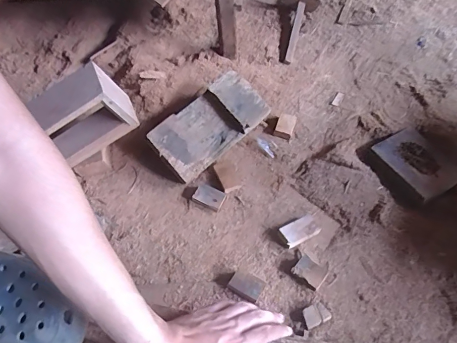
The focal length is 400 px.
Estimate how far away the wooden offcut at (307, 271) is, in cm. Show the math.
Opposite edges: (295, 264), (324, 281)
True size ≈ 7.4 cm
Size in the image = √((324 - 295)² + (281 - 264)²) = 34 px
Depth = focal length · true size / size in the image = 400 · 7.4 / 34 = 87.1 cm
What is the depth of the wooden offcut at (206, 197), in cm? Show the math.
Opposite edges: (194, 190), (222, 203)
True size ≈ 7.5 cm
Size in the image = √((222 - 194)² + (203 - 190)²) = 31 px
Depth = focal length · true size / size in the image = 400 · 7.5 / 31 = 96.8 cm
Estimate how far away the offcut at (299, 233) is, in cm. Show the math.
Opposite edges: (283, 239), (316, 221)
True size ≈ 8.7 cm
Size in the image = √((316 - 283)² + (239 - 221)²) = 38 px
Depth = focal length · true size / size in the image = 400 · 8.7 / 38 = 91.6 cm
